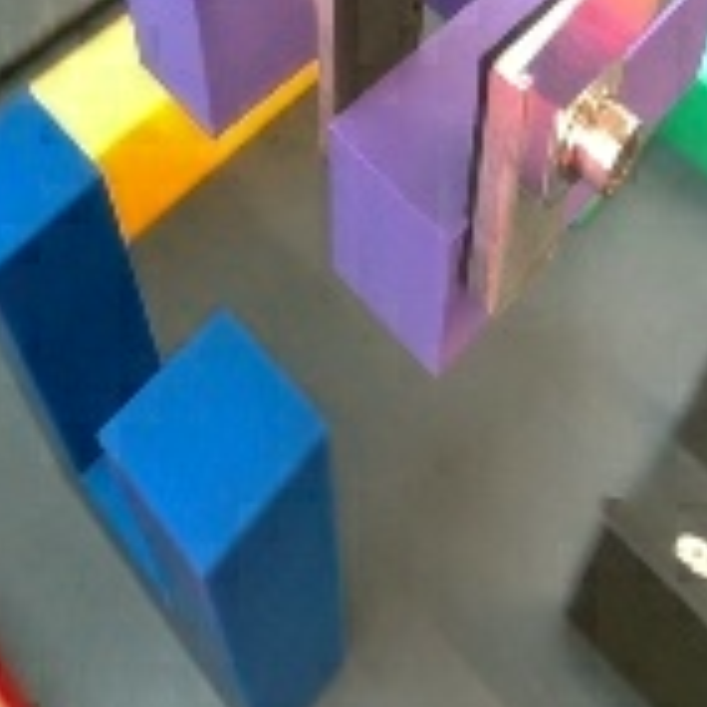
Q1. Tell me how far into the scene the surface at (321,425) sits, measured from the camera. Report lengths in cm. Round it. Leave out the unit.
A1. 14

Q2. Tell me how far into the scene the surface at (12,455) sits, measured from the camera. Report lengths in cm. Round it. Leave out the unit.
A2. 26

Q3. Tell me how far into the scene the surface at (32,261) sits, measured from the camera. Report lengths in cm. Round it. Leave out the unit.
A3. 17

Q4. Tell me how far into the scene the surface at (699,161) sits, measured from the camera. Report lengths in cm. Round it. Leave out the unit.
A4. 30

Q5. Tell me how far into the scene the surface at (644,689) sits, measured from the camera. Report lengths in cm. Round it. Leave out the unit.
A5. 21

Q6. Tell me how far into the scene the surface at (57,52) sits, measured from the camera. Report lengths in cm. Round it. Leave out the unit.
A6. 34

